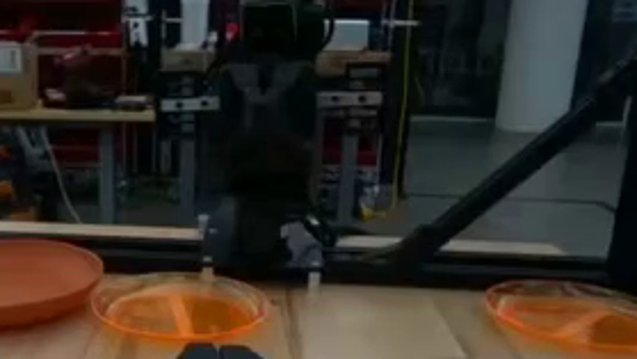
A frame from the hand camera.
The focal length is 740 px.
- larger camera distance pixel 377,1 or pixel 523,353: pixel 377,1
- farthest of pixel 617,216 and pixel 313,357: pixel 617,216
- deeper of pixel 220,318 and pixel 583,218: pixel 583,218
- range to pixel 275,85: 59 centimeters
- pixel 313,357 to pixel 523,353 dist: 18 centimeters
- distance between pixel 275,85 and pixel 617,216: 41 centimeters
